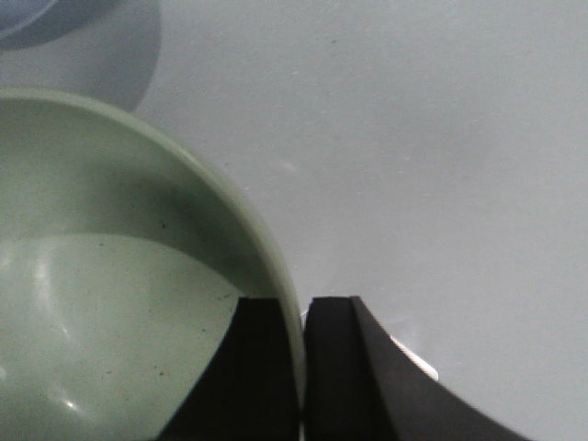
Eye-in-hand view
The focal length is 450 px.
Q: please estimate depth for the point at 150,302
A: Around 15.4 centimetres.
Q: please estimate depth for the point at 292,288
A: Around 21.3 centimetres.
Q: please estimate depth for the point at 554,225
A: Around 20.6 centimetres.
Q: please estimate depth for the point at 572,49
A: Around 20.2 centimetres.
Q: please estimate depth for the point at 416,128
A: Around 21.1 centimetres.
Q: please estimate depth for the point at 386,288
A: Around 21.6 centimetres.
